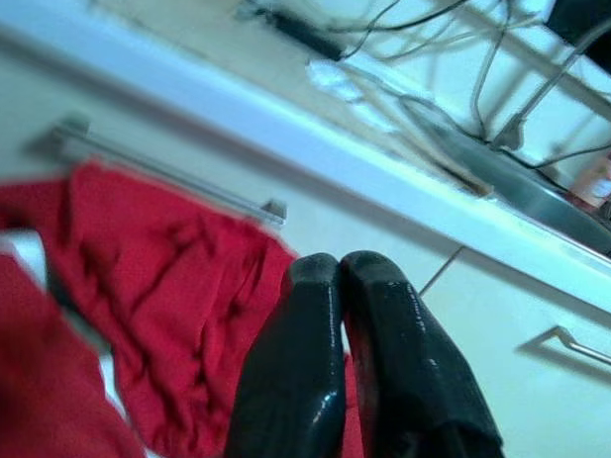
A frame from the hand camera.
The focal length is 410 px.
The distance separating the spot at (176, 55) and the uppermost red garment at pixel (167, 292) is roughly 16.3 cm.
The front-to-back separation from the spot at (365, 280) back to the spot at (454, 117) is 69.8 cm.
From the camera's viewpoint, the farther of the uppermost red garment at pixel (167, 292) and the spot at (468, 388) is the uppermost red garment at pixel (167, 292).
Depth comparison of the spot at (65, 131) and the spot at (570, 168): the farther is the spot at (570, 168).
The spot at (187, 122) appears at a camera distance of 30.7 cm.
The spot at (176, 55) is at a depth of 27.7 cm.
